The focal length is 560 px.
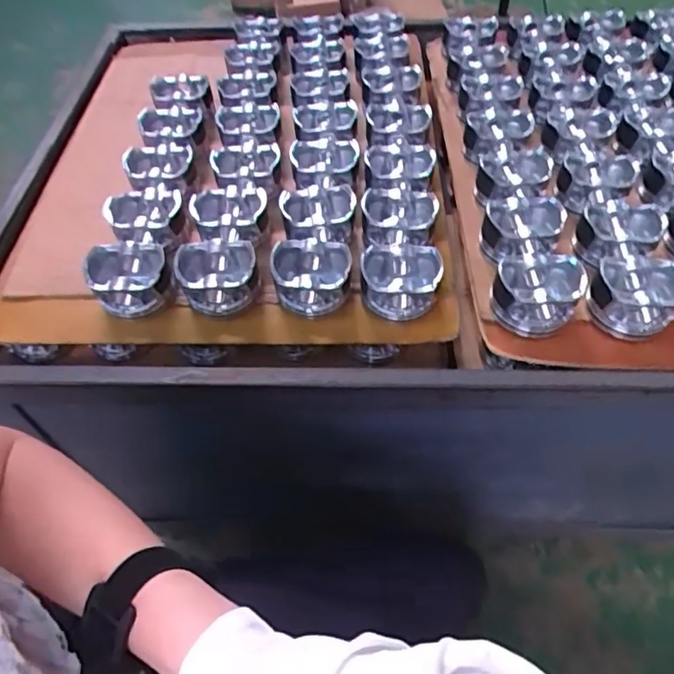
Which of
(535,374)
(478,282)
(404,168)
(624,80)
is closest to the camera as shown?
(535,374)

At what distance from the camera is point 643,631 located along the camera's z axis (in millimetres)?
1028

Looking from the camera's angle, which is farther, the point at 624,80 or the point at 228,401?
the point at 624,80

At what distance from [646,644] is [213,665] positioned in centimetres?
106.8

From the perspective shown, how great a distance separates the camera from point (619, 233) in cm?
60.6

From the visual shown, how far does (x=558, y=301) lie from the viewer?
1.746ft

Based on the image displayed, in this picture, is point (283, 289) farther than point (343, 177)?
No

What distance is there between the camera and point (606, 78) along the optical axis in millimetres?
761

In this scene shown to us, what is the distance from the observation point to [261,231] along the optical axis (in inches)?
24.47

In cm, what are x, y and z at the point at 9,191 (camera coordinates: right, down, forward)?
(-95.2, -42.4, 163.0)

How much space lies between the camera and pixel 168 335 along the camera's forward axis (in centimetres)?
57.2

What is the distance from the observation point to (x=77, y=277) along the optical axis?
0.62m

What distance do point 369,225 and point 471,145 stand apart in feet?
0.64

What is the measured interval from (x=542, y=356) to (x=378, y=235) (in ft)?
0.70

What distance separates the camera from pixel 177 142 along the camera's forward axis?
687mm

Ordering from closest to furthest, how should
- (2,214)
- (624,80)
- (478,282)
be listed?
(478,282) < (624,80) < (2,214)

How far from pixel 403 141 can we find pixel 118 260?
14.48 inches

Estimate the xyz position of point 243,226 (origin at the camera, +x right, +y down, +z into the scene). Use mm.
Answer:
(-101, -120, 607)

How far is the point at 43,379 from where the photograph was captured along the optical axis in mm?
522

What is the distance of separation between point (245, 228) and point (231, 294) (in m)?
0.09

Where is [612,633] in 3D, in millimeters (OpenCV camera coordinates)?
(516, 554, 1049)

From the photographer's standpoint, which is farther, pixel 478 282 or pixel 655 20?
pixel 655 20

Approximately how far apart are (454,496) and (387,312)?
35.1cm
